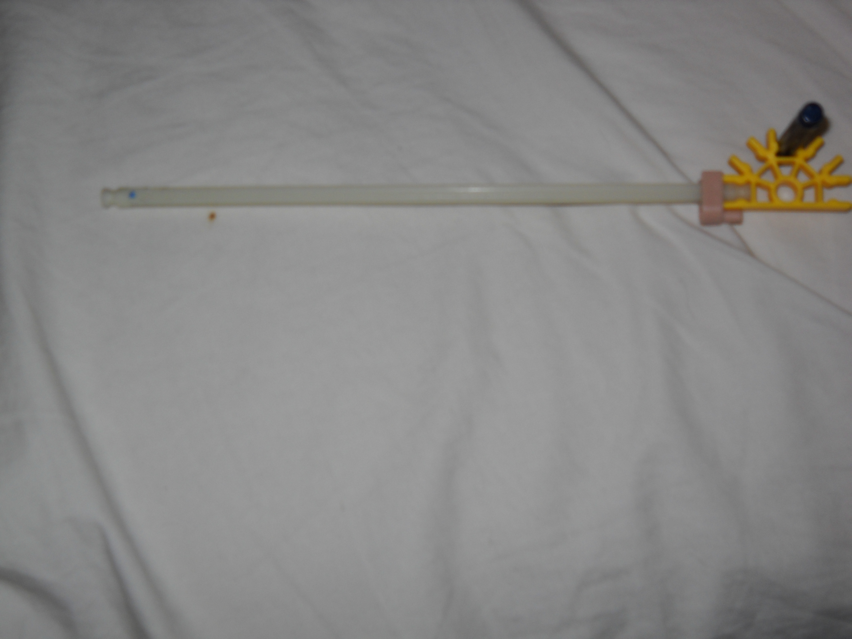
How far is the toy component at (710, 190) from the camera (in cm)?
41.4
